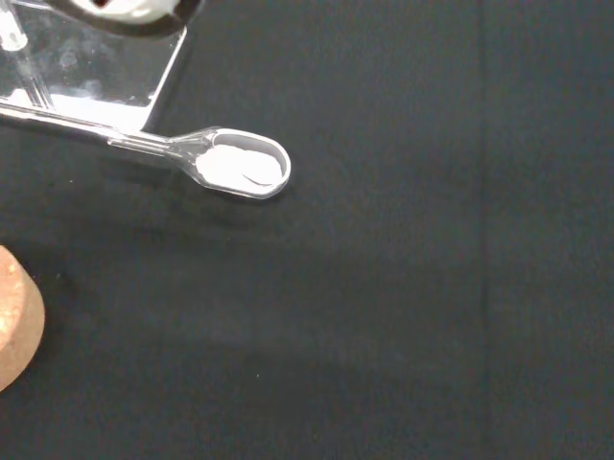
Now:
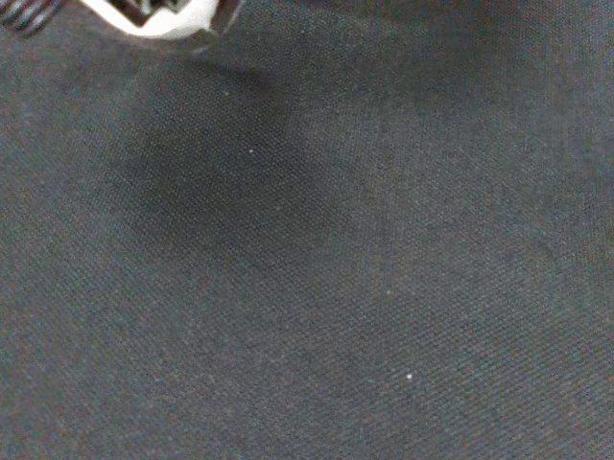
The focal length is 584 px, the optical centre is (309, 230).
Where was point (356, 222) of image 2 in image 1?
[245, 317]
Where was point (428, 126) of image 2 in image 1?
[276, 278]
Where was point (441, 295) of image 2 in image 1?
[274, 346]
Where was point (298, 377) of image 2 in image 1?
[219, 376]
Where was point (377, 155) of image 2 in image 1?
[255, 290]
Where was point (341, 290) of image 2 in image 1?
[237, 344]
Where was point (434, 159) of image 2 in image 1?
[277, 292]
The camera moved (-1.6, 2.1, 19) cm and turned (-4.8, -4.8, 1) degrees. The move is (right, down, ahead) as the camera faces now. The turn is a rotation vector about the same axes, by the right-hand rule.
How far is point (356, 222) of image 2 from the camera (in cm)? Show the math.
Match in image 1: (245, 317)
Lens distortion: small
With the camera's turn undone = (245, 317) rotated by (4.8, 4.8, -1) degrees = (296, 268)
Shift in x = 296 − 356 = -60 px
Pixels from centre = 296 − 309 = -13 px
Depth = (focal length × move right − pixels from centre × move ahead) / shift = (584 × (-1.6) − (-13) × 19) / (-60) = (-934.4 − (-247)) / (-60) = -687.4 / (-60) = 11.5 cm
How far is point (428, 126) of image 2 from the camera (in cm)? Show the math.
Match in image 1: (276, 278)
Lens distortion: small
With the camera's turn undone = (276, 278) rotated by (4.8, 4.8, -1) degrees = (325, 229)
Shift in x = 325 − 428 = -103 px
Pixels from centre = 325 − 309 = 16 px
Depth = (focal length × move right − pixels from centre × move ahead) / shift = (584 × (-1.6) − 16 × 19) / (-103) = (-934.4 − 304) / (-103) = -1238.4 / (-103) = 12.0 cm
